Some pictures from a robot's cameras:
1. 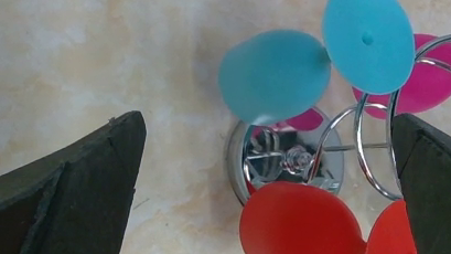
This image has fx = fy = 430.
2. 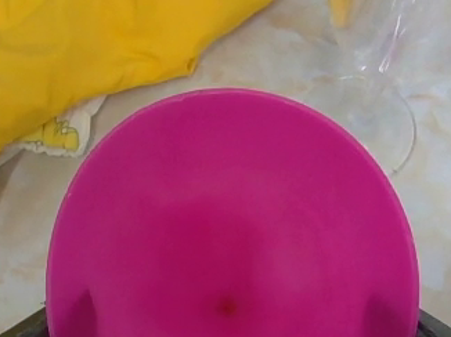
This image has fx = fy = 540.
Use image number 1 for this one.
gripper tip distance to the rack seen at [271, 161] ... 0.332 m
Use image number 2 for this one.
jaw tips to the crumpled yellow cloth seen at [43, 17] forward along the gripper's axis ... 0.198 m
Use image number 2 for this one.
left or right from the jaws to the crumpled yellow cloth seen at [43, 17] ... left
